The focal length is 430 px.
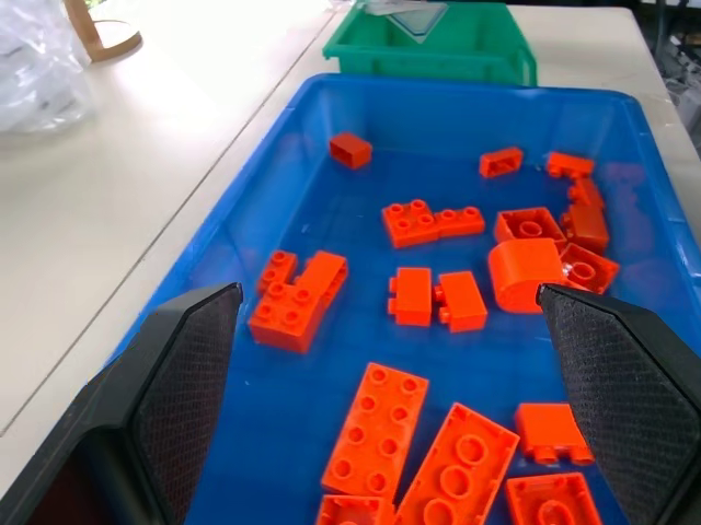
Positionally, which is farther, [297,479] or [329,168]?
[329,168]

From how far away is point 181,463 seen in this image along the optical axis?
0.067 metres

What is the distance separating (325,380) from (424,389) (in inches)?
1.97

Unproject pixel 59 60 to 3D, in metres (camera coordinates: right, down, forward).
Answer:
(-0.259, -0.185, 0.374)

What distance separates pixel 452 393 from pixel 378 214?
0.134 meters

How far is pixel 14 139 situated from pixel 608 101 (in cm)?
51.5

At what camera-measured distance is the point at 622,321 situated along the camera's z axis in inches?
2.79

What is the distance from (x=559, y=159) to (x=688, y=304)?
0.541 ft

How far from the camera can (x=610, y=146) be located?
0.912 feet

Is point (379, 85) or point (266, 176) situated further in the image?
point (379, 85)

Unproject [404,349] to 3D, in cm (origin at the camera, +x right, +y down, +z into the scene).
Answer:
(2.8, 4.3, 22.5)

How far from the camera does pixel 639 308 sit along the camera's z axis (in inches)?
2.91

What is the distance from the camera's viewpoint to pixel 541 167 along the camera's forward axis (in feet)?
1.042

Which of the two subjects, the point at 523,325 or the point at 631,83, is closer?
the point at 523,325

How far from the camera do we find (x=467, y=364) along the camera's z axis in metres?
0.217

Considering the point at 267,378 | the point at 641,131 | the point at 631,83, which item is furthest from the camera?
the point at 631,83

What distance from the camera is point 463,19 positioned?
383 millimetres

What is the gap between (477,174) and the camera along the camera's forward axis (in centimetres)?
31.7

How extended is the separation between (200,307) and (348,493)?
129 mm

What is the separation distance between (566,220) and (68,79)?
43.5 centimetres

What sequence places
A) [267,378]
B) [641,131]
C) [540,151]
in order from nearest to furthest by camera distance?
1. [267,378]
2. [641,131]
3. [540,151]

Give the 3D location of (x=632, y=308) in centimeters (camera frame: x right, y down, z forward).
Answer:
(4.9, 0.7, 7.4)

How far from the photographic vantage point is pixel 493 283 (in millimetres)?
235
